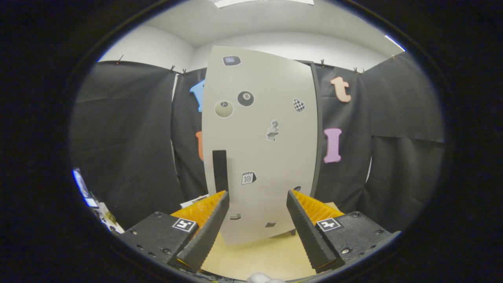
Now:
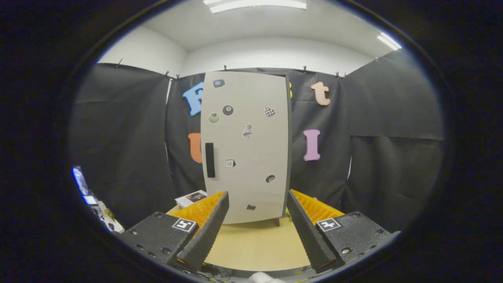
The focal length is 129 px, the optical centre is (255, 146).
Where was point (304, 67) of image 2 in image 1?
[321, 61]
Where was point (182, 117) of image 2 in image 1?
[189, 114]
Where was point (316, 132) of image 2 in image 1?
[338, 131]
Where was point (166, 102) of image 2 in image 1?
[171, 98]
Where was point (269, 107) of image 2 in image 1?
[298, 100]
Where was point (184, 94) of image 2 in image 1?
[192, 89]
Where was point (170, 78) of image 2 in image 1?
[176, 73]
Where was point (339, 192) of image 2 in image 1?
[356, 196]
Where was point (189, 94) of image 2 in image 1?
[196, 89]
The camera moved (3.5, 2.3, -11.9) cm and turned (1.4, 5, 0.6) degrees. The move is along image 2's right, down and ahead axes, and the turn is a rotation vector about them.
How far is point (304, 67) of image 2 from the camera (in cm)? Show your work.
Same point in image 1: (321, 61)
Lens distortion: too large to triangulate
Depth ≈ 101.0 cm
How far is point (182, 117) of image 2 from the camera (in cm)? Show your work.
Same point in image 1: (189, 114)
Lens distortion: too large to triangulate
Depth ≈ 106.6 cm
